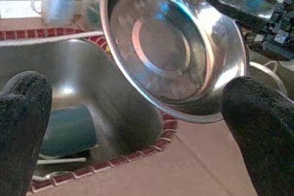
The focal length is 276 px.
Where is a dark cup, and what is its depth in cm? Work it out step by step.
Position in the image: (65, 130)
Edges: (61, 109), (70, 155)
Apparent size = √((70 − 61)² + (155 − 109)²) = 47 px
True size ≈ 7.7 cm
Distance from the camera = focal length × true size / apparent size = 276 × 7.7 / 47 = 45.2 cm
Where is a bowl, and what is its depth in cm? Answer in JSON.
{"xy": [169, 35], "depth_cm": 24.3}
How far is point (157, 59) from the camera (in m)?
0.23
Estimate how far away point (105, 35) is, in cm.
17.2
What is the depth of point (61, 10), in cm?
53.7
